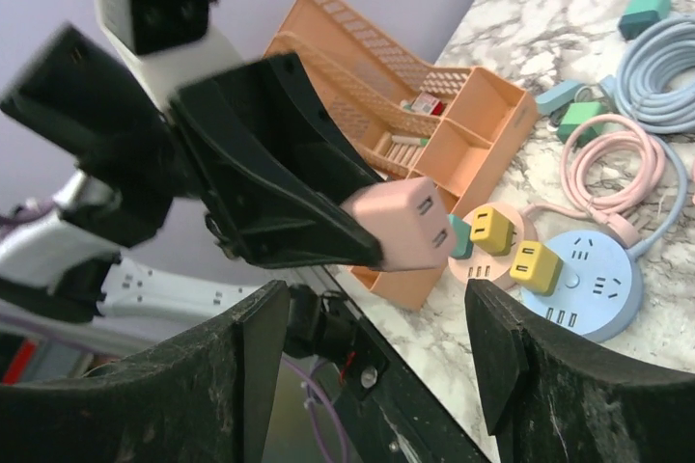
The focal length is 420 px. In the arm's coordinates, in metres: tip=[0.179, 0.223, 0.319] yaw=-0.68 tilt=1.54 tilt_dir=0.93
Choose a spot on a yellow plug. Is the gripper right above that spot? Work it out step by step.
Yellow plug: pixel (538, 264)
Spot straight below the gripper: (653, 425)
Error right in the image ~ -0.033 m
Error up in the image ~ 0.134 m
Image right, in the arm's axes = (cos(yaw), sin(yaw)) = (cos(-0.68), sin(-0.68)) = (0.778, -0.629)
Image up, in the arm's axes = (-sin(yaw), cos(yaw)) = (0.629, 0.778)
Move = error right * image right + error up * image up = -0.033 * (0.778, -0.629) + 0.134 * (0.629, 0.778) = (0.059, 0.125) m
Target = tip + move = (0.179, 0.223) + (0.059, 0.125) = (0.238, 0.348) m
Distance to move = sqrt(0.059**2 + 0.125**2) = 0.138 m
Lined up (within 0.02 m)? 0.138 >= 0.02, so no
